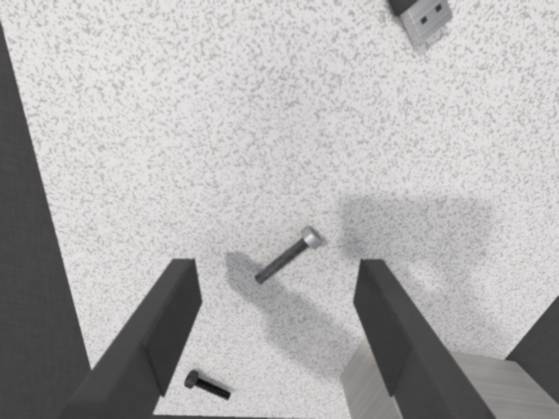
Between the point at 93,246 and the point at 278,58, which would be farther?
the point at 93,246

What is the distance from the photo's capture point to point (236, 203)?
4.11 inches

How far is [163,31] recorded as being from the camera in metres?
0.078

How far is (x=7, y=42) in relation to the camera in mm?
77

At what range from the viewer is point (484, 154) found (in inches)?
3.97

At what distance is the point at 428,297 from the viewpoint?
13.4 centimetres

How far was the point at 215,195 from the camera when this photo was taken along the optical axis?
102 millimetres

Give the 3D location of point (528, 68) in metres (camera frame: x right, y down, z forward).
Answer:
(0.098, -0.056, 0.088)

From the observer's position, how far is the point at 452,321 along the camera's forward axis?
14.4cm

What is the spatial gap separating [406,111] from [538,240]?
11.0 centimetres

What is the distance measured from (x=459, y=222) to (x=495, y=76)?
0.065m

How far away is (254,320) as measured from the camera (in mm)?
135

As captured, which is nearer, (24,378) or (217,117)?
(217,117)

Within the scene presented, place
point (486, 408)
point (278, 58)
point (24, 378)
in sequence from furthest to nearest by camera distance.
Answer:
point (24, 378)
point (278, 58)
point (486, 408)

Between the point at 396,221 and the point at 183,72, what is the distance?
11.4 centimetres

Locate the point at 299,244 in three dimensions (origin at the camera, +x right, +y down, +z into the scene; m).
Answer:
(0.009, 0.017, 0.106)

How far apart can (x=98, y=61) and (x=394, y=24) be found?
10.7 cm
